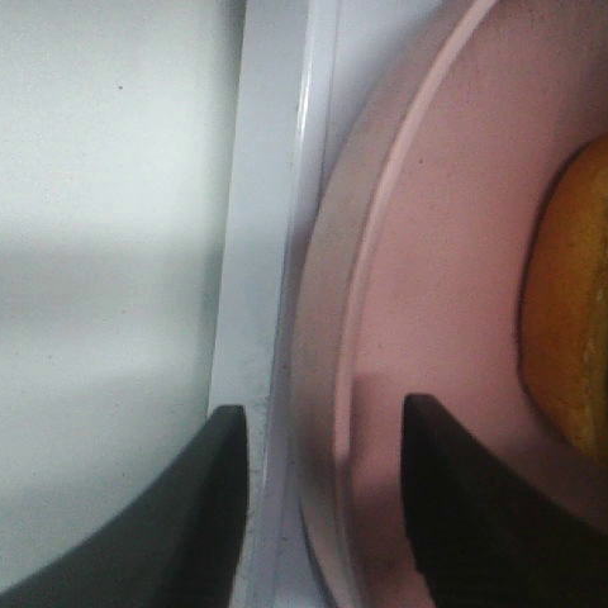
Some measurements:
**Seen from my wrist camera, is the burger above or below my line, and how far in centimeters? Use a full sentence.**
In the gripper's frame, the burger sits relative to its pointing line, up or down, at 1.3cm up.

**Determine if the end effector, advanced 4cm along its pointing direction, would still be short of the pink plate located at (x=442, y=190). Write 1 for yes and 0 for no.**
1

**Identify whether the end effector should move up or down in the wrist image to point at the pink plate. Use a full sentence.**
For the fingers to point right at the pink plate, the wrist-cam view says move up.

